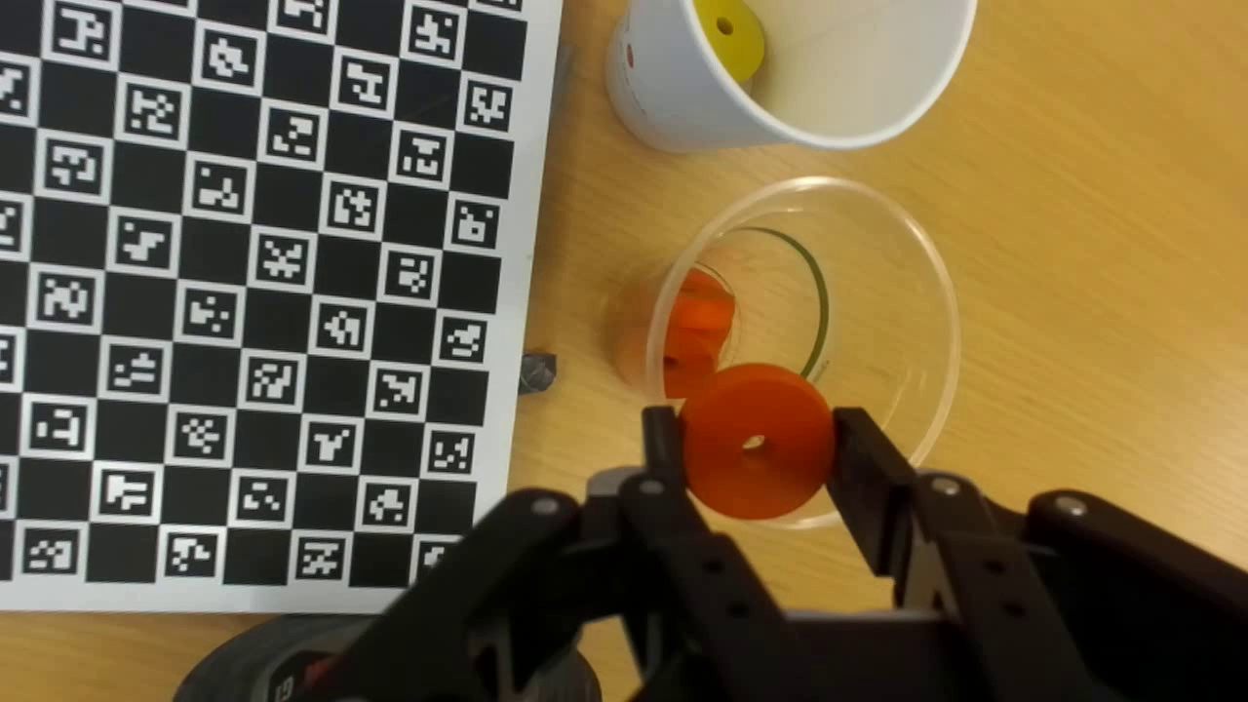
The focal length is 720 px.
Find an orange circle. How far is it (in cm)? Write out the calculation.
Position in the image: (755, 462)
Opposite edges: (757, 364), (757, 520)
Apparent size = 520 - 364 = 156 px
True size ≈ 3.5 cm
Depth = focal length * true size / apparent size = 720 * 3.5 / 156 = 16.2 cm
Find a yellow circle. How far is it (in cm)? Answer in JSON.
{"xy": [735, 34], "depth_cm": 25.7}
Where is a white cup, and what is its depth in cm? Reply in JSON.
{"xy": [868, 58], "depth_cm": 21.4}
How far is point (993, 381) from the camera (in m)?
0.335
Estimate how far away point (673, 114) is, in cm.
22.1
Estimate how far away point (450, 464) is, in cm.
24.9
